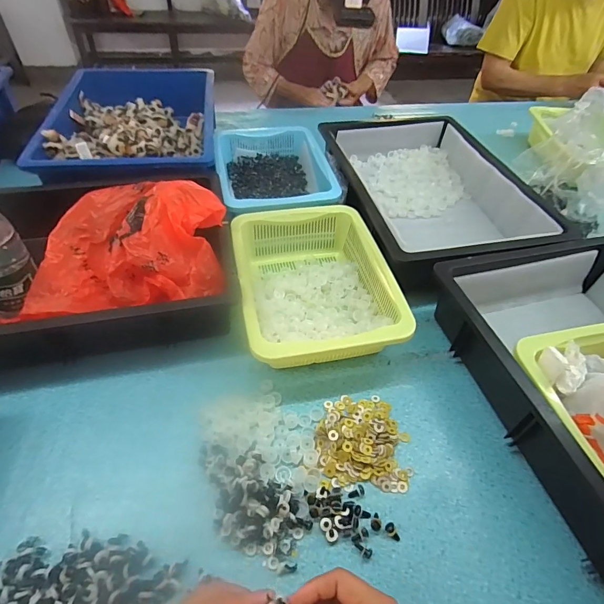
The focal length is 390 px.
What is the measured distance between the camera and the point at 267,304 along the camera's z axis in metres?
0.564

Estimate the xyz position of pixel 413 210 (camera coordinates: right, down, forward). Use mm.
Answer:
(219, -179, 766)

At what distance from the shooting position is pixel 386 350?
1.795 feet

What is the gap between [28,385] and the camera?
482 millimetres

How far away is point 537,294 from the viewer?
0.610 metres

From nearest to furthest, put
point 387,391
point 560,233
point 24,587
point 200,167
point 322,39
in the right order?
point 24,587
point 387,391
point 560,233
point 200,167
point 322,39

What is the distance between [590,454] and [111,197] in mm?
692

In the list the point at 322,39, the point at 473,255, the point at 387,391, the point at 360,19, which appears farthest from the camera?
the point at 322,39

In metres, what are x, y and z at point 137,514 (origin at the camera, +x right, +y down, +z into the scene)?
(-0.165, 0.212, 0.391)

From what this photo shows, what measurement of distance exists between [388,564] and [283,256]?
1.513 feet

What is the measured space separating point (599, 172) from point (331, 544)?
78.3cm

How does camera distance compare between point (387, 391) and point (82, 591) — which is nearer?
point (82, 591)

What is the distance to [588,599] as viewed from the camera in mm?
367

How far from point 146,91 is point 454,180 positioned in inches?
31.57

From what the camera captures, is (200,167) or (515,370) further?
(200,167)

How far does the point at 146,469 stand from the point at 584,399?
18.40 inches

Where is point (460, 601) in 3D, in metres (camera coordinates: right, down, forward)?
(0.145, 0.274, 0.358)

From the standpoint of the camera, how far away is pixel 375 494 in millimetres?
417

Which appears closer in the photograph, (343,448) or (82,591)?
(82,591)

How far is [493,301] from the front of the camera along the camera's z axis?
1.877 ft

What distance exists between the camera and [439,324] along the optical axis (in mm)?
577

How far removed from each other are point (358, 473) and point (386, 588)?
103mm

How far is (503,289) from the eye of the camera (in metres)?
0.566
